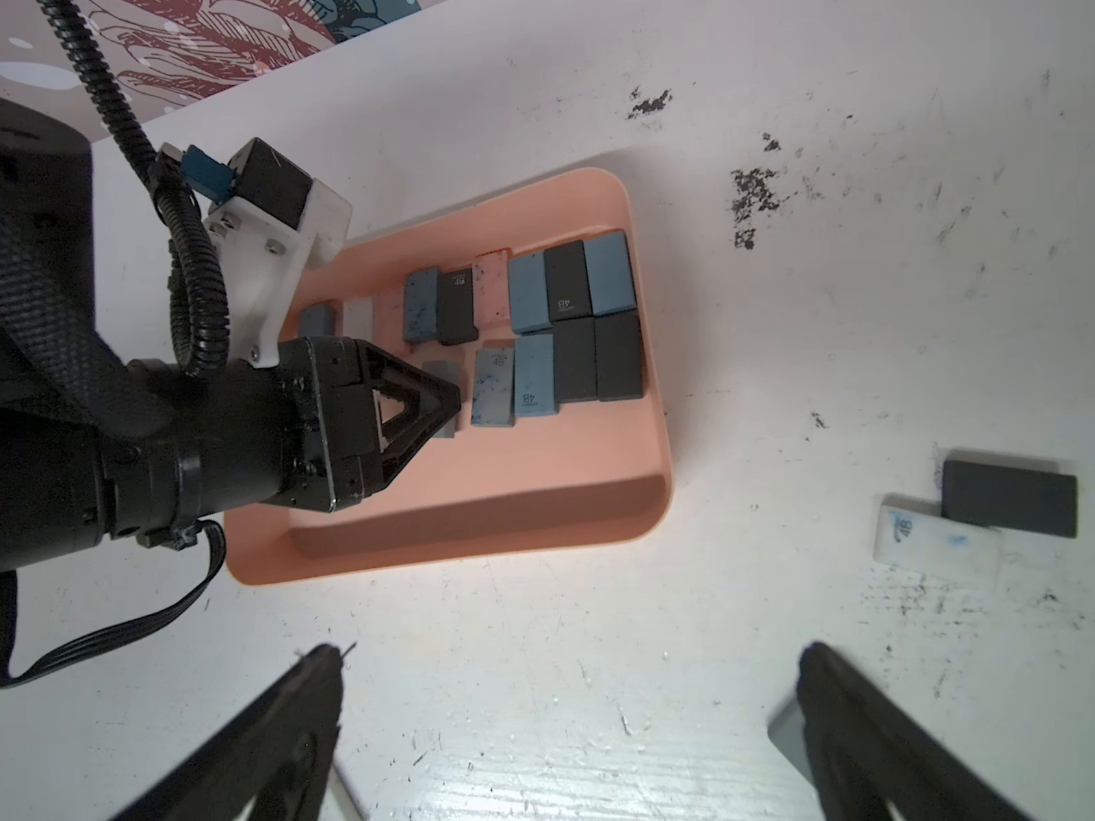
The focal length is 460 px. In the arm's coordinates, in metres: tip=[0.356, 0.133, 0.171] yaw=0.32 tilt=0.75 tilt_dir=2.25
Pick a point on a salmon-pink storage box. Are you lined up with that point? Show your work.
Salmon-pink storage box: at (567, 480)
Going straight down, the gripper lands at: (665, 583)
Gap right in the image: about -0.053 m
Gap up in the image: about 0.050 m
Image right, in the arm's axes = (cos(yaw), sin(yaw)) = (cos(0.32), sin(0.32)) = (0.949, 0.315)
Image up, in the arm's axes = (-sin(yaw), cos(yaw)) = (-0.315, 0.949)
Move = gap right * image right + gap up * image up = -0.053 * (0.949, 0.315) + 0.050 * (-0.315, 0.949) = (-0.066, 0.031) m
New position = tip + move = (0.356, 0.133) + (-0.066, 0.031) = (0.290, 0.164) m
Distance to move = sqrt((-0.066)^2 + 0.031^2) = 0.073 m
Lined up (within 0.02 m)? 0.073 >= 0.02, so no
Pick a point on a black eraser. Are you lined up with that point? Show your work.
Black eraser: at (992, 497)
Going straight down, the gripper lands at: (665, 583)
Gap right in the image: about 0.144 m
Gap up in the image: about 0.040 m
Image right, in the arm's axes = (cos(yaw), sin(yaw)) = (cos(0.32), sin(0.32)) = (0.949, 0.315)
Image up, in the arm's axes = (-sin(yaw), cos(yaw)) = (-0.315, 0.949)
Move = gap right * image right + gap up * image up = 0.144 * (0.949, 0.315) + 0.040 * (-0.315, 0.949) = (0.124, 0.083) m
New position = tip + move = (0.356, 0.133) + (0.124, 0.083) = (0.480, 0.216) m
Distance to move = sqrt(0.124^2 + 0.083^2) = 0.149 m
Lined up (within 0.02 m)? 0.149 >= 0.02, so no
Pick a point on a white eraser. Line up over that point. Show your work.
White eraser: at (932, 545)
Going straight down, the gripper lands at: (665, 583)
Gap right in the image: about 0.118 m
Gap up in the image: about 0.020 m
Image right, in the arm's axes = (cos(yaw), sin(yaw)) = (cos(0.32), sin(0.32)) = (0.949, 0.315)
Image up, in the arm's axes = (-sin(yaw), cos(yaw)) = (-0.315, 0.949)
Move = gap right * image right + gap up * image up = 0.118 * (0.949, 0.315) + 0.020 * (-0.315, 0.949) = (0.106, 0.056) m
New position = tip + move = (0.356, 0.133) + (0.106, 0.056) = (0.462, 0.189) m
Distance to move = sqrt(0.106^2 + 0.056^2) = 0.120 m
Lined up already (within 0.02 m)? 0.120 >= 0.02, so no
